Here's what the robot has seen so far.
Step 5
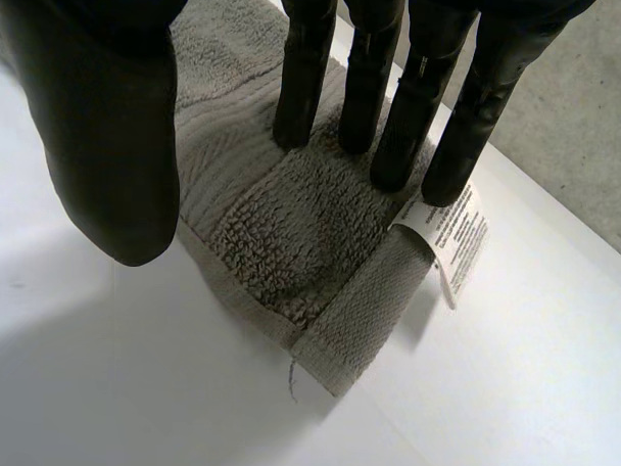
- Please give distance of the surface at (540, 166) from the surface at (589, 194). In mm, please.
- approximately 71 mm
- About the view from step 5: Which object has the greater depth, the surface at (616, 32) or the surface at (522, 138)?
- the surface at (522, 138)
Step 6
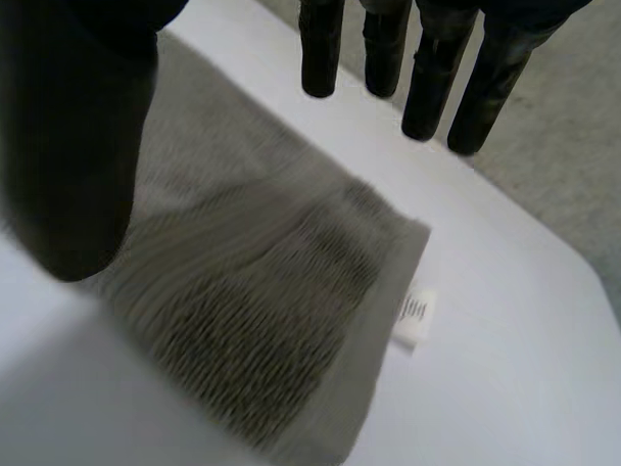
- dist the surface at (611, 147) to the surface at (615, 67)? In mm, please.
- approximately 97 mm
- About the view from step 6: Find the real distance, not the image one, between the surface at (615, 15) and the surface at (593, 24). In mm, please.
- approximately 22 mm
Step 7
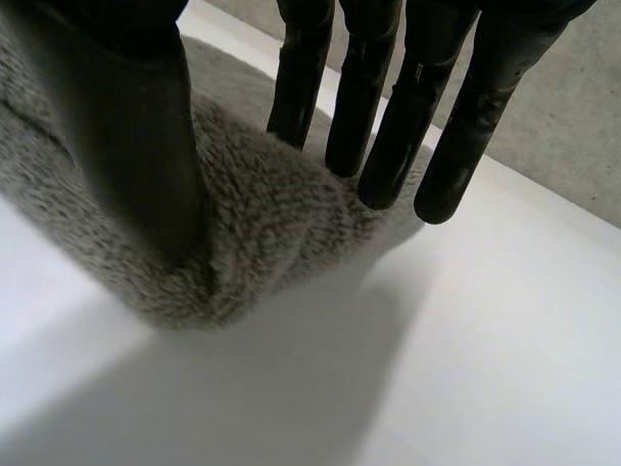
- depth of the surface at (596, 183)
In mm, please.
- approximately 532 mm
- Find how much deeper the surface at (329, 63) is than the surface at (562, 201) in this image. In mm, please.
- approximately 131 mm
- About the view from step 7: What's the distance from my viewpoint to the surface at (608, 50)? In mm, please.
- approximately 487 mm
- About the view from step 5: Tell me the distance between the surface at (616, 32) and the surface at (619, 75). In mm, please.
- approximately 50 mm
